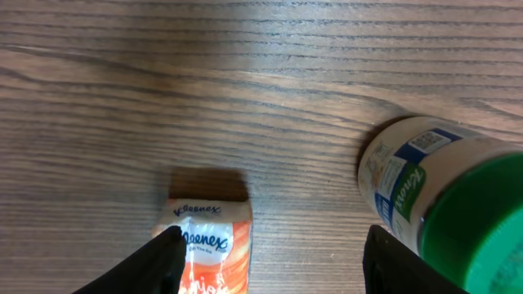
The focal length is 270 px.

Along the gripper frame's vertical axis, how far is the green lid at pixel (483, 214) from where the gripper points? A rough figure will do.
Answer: Up: 1 cm.
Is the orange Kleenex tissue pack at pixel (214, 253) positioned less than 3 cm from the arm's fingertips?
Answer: No.
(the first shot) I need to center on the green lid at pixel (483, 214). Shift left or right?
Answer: Right.
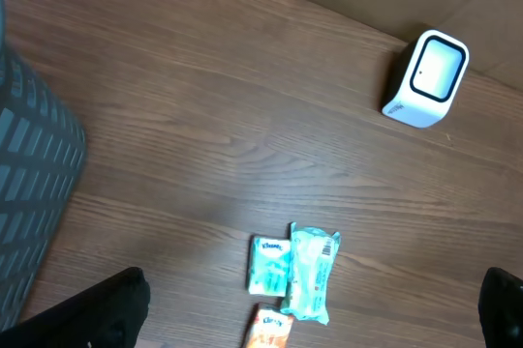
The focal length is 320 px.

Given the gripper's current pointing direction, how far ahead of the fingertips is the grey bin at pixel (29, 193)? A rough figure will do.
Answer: 17 cm.
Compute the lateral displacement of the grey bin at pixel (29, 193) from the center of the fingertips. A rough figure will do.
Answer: Left: 24 cm.
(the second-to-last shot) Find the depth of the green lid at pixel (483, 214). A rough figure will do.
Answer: 9 cm.
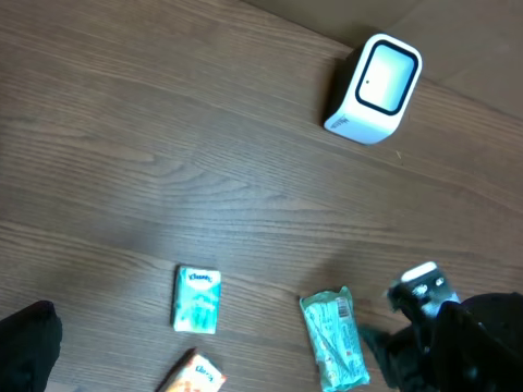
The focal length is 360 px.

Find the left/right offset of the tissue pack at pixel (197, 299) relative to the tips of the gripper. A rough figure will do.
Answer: Left: 4 cm.
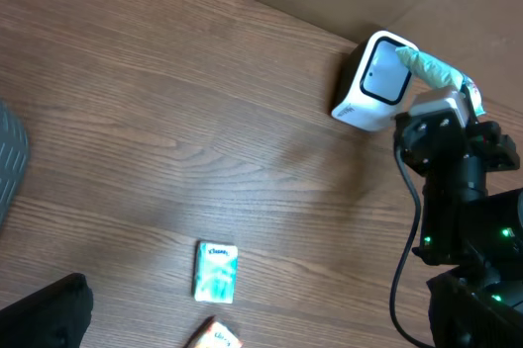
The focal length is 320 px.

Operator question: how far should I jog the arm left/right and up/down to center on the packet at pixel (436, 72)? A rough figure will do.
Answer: Right: 23 cm; up: 2 cm.
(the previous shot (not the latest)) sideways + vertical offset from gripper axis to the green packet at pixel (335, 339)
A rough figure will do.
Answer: Right: 13 cm; down: 29 cm.
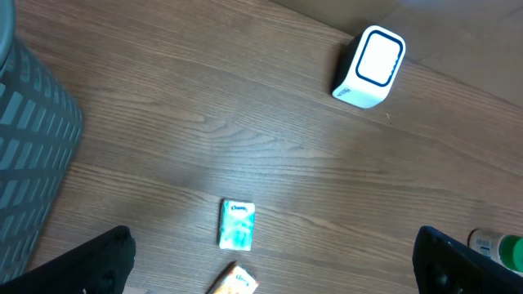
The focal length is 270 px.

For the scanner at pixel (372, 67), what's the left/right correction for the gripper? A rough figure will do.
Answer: Right: 19 cm.
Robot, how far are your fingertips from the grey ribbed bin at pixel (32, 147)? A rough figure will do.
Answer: 27 cm.
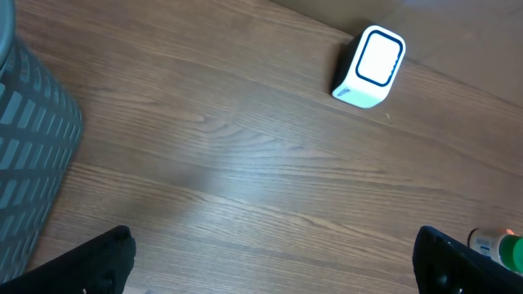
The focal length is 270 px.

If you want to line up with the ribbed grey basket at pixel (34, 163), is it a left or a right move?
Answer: Left.
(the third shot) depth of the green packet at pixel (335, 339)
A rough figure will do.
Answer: 45 cm.
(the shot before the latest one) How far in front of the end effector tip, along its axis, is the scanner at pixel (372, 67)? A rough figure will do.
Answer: 41 cm.
